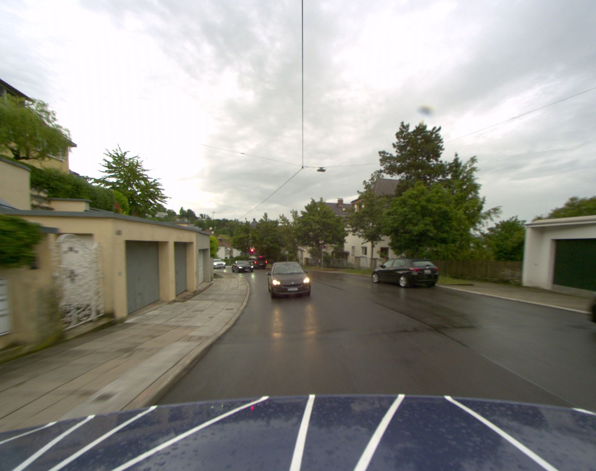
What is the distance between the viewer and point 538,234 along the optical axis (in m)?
12.3

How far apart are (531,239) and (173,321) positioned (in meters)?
15.9

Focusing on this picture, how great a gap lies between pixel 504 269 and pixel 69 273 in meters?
17.9

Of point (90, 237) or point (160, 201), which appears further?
point (160, 201)

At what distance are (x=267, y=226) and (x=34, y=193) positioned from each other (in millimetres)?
34518

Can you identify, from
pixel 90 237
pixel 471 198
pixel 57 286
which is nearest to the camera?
pixel 57 286

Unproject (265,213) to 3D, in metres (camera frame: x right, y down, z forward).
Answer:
(-5.40, -3.76, 47.53)

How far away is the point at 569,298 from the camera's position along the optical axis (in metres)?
10.5

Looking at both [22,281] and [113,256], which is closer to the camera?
[22,281]

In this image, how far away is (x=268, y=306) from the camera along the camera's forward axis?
970cm

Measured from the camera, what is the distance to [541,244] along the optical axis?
40.3 feet

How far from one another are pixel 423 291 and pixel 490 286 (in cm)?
517

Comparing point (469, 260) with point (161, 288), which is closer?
point (161, 288)

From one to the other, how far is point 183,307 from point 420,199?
1392 centimetres

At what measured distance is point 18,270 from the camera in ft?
13.7

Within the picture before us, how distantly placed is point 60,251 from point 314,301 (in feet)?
24.2

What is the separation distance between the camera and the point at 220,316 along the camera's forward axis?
8044 mm

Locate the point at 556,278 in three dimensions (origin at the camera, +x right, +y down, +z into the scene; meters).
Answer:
(12.11, 2.00, 11.50)

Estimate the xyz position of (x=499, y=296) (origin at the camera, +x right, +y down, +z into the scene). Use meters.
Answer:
(8.72, 2.62, 10.68)

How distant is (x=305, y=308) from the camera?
28.5ft

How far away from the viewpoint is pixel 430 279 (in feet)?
39.1

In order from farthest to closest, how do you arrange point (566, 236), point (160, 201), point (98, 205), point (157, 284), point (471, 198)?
1. point (160, 201)
2. point (471, 198)
3. point (98, 205)
4. point (566, 236)
5. point (157, 284)

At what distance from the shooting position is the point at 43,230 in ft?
20.0
